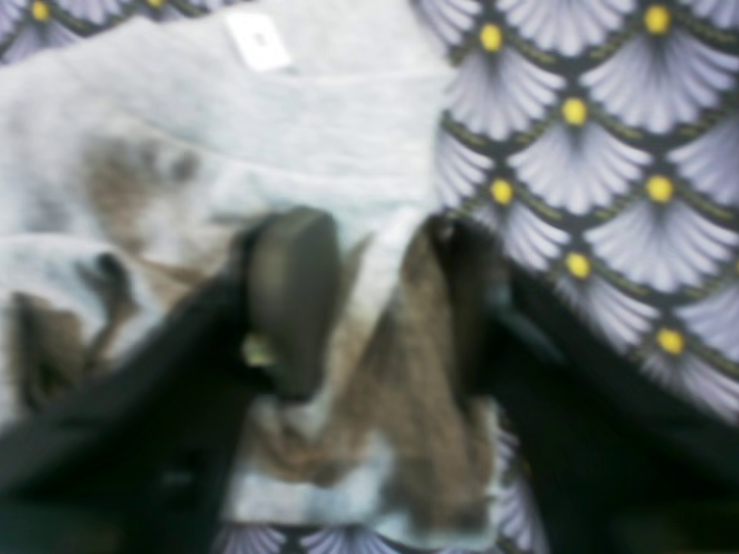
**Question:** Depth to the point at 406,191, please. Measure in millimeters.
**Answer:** 91

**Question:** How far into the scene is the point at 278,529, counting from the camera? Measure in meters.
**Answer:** 0.14

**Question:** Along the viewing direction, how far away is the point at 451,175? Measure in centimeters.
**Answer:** 11

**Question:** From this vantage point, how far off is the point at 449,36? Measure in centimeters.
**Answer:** 11

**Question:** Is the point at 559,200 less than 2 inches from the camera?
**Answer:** No.

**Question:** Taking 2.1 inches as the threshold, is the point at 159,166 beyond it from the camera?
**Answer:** Yes.

